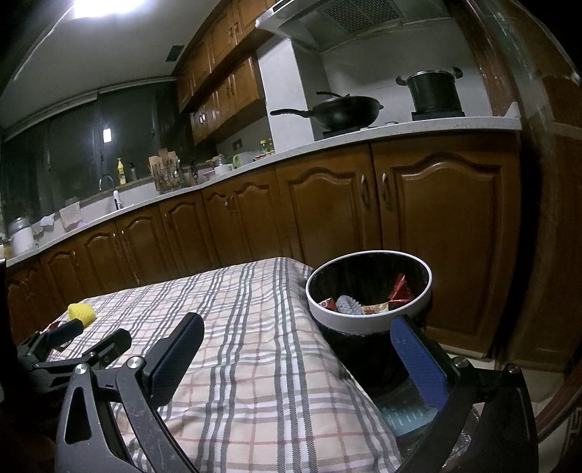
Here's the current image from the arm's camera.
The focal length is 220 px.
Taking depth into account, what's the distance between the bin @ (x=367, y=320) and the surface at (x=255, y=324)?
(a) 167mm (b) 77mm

(a) 167mm

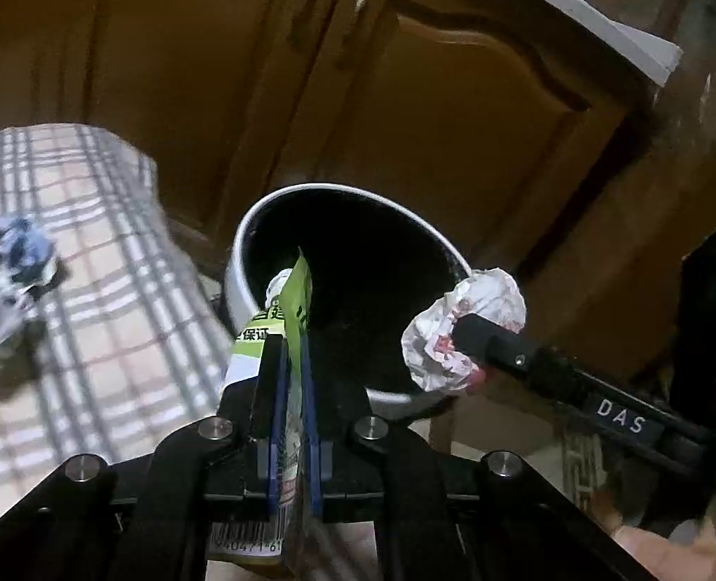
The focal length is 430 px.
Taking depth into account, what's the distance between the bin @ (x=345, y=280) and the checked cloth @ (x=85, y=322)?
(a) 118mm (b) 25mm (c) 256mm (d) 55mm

(c) 256mm

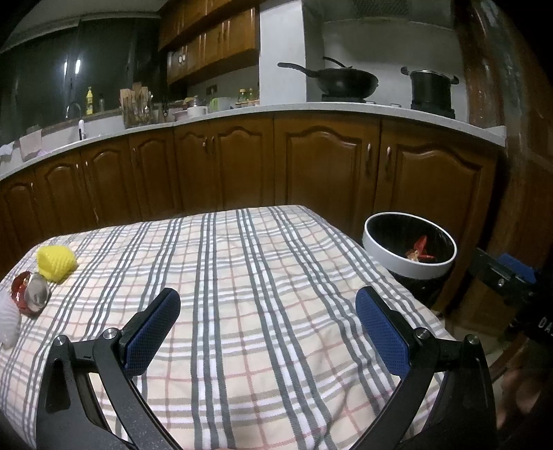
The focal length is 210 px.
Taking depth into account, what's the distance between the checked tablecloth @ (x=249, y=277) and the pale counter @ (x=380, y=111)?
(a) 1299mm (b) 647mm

(b) 647mm

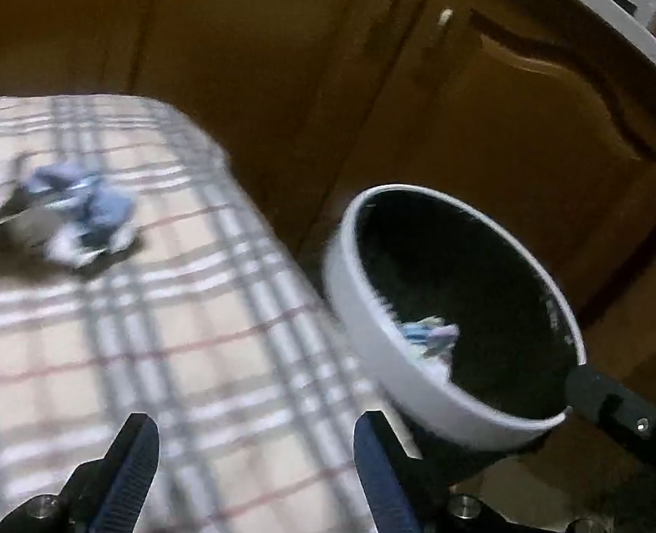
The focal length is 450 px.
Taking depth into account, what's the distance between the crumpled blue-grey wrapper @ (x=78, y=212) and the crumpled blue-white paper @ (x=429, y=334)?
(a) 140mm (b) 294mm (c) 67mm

(b) 294mm

